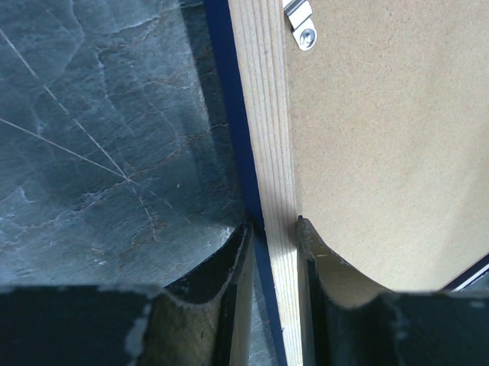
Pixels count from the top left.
### How far ahead, along the approach direction, is the small metal clip from the gripper fingers? (Unit: cm) Format: JSON
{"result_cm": 2.1}

